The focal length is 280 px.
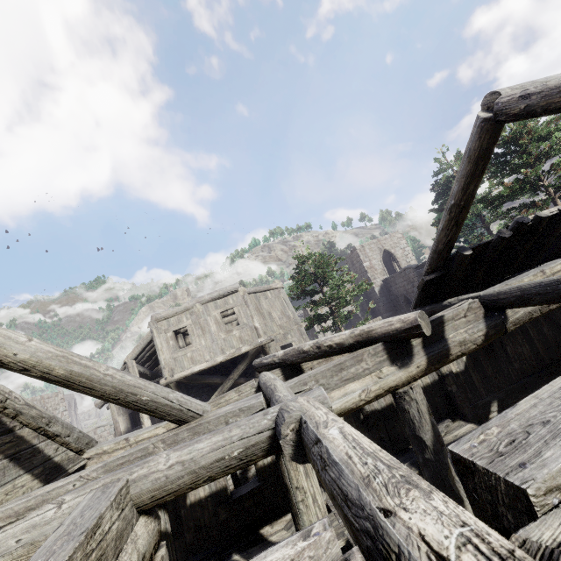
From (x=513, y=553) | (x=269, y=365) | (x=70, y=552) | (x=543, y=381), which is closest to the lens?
(x=513, y=553)

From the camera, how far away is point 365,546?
1084mm

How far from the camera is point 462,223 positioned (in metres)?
5.95

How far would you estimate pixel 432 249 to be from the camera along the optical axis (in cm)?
664

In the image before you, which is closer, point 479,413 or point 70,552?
point 70,552

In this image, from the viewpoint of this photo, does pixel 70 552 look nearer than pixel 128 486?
Yes

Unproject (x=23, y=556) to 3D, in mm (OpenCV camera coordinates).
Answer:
(-2314, 2480, 2523)

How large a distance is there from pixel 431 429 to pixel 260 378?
3428 mm

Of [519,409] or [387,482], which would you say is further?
[519,409]

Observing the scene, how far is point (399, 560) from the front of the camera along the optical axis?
0.89m

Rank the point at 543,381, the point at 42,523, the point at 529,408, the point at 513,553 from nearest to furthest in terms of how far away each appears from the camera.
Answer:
the point at 513,553 < the point at 529,408 < the point at 42,523 < the point at 543,381

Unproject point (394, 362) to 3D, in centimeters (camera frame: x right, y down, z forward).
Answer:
(206, 148, 508)

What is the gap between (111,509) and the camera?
7.68ft

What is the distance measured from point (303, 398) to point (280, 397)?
66 centimetres

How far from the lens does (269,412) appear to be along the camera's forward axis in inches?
123

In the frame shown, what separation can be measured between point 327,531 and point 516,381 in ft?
32.2

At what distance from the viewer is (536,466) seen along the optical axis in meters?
0.96

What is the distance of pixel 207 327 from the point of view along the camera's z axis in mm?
13398

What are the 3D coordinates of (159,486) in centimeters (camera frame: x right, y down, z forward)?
(-119, 202, 276)

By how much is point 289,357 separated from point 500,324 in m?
4.41

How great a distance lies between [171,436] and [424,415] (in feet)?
13.8

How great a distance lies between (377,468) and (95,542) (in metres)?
2.20

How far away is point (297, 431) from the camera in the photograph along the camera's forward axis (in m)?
2.56
